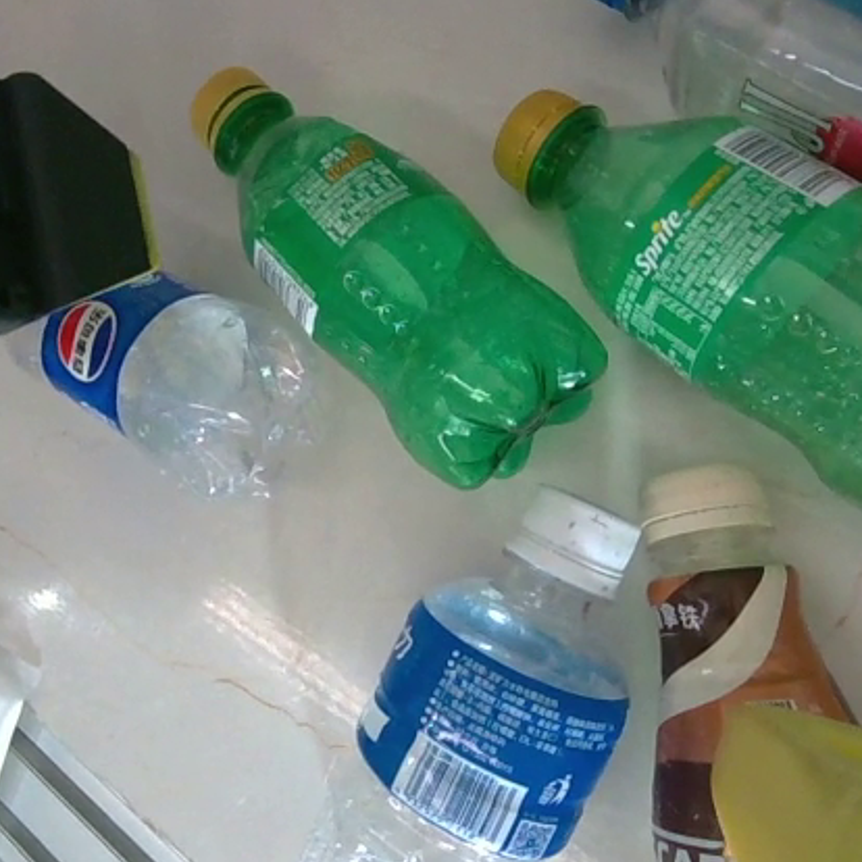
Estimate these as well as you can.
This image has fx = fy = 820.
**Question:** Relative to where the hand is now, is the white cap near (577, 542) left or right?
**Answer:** right

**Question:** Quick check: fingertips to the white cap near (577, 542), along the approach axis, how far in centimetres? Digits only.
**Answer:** 11.2

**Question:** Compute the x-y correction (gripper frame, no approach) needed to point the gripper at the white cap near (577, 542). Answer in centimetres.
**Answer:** right 6.0 / down 4.5

